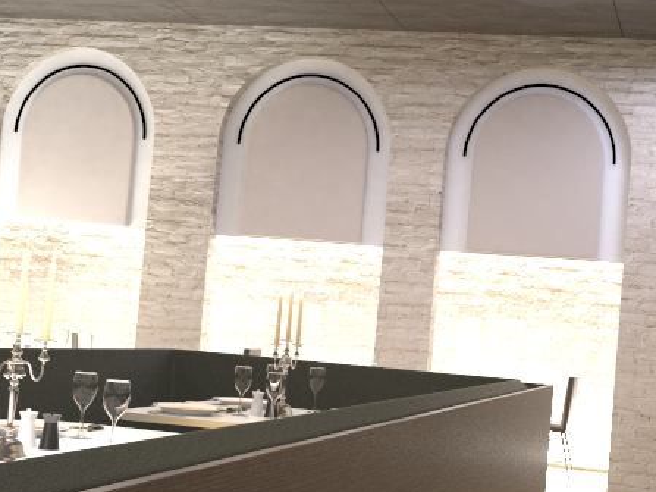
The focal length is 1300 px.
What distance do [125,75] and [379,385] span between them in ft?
20.2

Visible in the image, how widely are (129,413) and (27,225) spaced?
8.68 m

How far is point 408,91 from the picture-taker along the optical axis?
38.0 feet

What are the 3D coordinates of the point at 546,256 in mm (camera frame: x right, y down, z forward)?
(1903, 88, 11206)

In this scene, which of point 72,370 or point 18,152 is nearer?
point 72,370

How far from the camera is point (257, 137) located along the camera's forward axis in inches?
474

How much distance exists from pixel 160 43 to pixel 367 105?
6.74ft

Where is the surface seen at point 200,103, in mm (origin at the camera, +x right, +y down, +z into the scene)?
(-1165, -1309, 12124)

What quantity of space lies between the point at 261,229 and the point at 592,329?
10.9 ft

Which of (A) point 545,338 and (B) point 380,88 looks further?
(A) point 545,338

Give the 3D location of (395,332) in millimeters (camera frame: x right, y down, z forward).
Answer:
(597, 763, 11436)

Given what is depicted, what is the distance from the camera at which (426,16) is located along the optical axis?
1100 cm

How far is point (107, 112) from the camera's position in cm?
1246

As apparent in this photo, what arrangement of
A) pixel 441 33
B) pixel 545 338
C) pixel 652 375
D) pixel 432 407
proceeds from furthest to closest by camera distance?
pixel 545 338 > pixel 441 33 > pixel 652 375 > pixel 432 407

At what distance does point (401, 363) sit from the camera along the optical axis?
11396mm

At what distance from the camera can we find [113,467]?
2.16 metres

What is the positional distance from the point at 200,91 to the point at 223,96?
232mm

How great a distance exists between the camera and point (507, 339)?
12.6m

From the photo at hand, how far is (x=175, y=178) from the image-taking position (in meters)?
12.1

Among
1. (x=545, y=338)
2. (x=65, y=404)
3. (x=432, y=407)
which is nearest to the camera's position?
(x=432, y=407)

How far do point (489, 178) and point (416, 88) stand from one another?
104 centimetres

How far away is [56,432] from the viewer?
13.7 feet

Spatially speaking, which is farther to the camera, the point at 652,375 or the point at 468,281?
the point at 468,281
